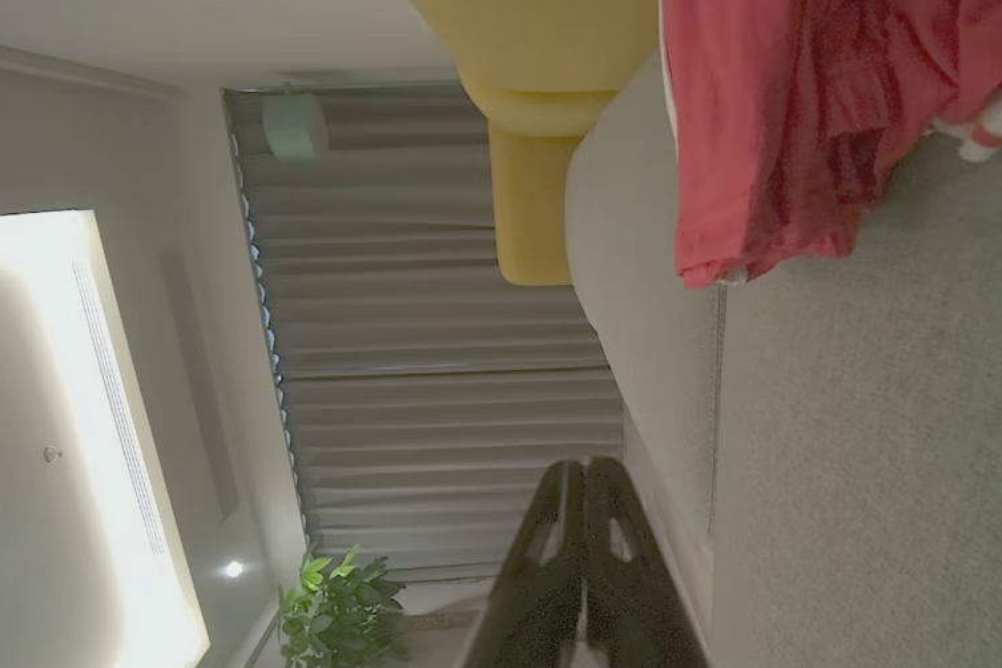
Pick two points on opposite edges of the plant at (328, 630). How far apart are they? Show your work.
Actual size ~ 69.0 cm
Edges: (285, 666), (388, 580)
Size in pixels = sqrt((388 - 285)**2 + (666 - 580)**2) = 134 px
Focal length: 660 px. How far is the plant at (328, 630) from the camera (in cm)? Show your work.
Depth = focal length * actual size / size in pixels = 660 * 69.0 / 134 = 339.9 cm
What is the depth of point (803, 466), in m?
0.270
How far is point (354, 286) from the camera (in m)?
3.709
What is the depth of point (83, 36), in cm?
207.5
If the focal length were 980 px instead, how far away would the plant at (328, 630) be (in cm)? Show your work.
Depth = focal length * actual size / size in pixels = 980 * 69.0 / 134 = 504.6 cm
